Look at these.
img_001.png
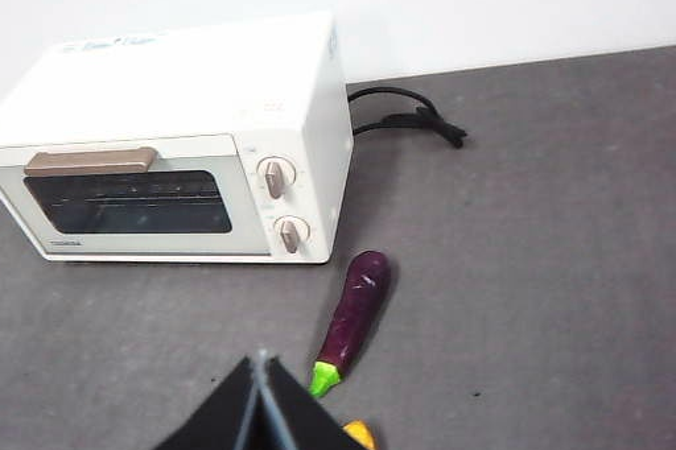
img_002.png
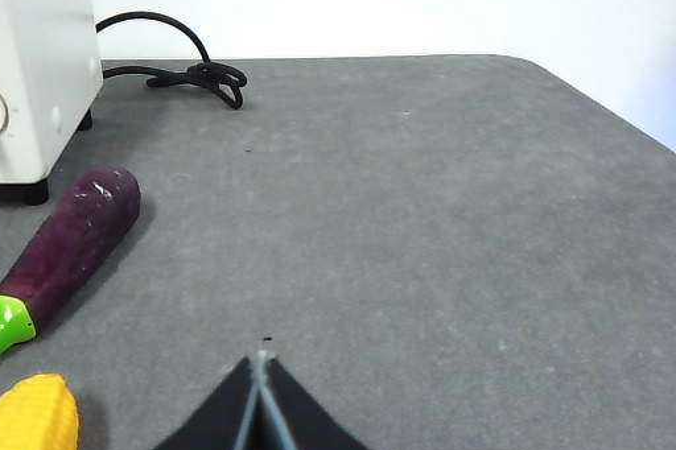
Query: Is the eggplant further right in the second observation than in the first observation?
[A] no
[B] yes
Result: [A]
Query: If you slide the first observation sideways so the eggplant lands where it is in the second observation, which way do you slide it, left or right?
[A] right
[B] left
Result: [B]
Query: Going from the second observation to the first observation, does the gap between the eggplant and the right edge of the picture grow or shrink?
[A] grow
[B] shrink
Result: [B]
